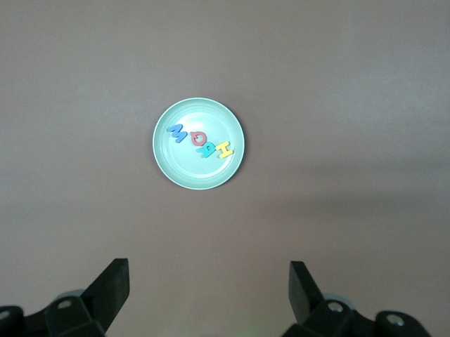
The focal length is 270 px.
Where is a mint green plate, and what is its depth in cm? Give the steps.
Location: (183, 164)
Opposite edges: (152, 143), (244, 143)
Span in the image = 244 - 152 = 92 px
Actual span ≈ 19.9 cm
Depth = focal length · actual span / span in the image = 270 · 19.9 / 92 = 58.4 cm
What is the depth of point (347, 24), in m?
0.57
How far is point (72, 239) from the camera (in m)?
0.66
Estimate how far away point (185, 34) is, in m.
0.58
